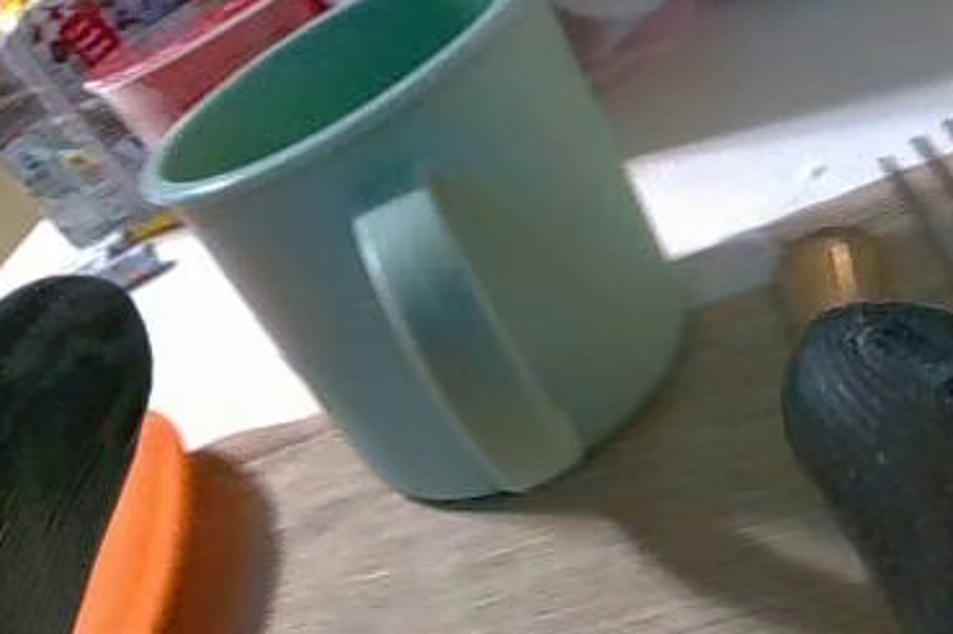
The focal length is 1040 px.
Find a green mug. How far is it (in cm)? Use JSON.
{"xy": [431, 240], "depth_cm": 14.5}
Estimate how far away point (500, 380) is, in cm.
14.4
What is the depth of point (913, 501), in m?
0.082
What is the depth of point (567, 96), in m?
0.179
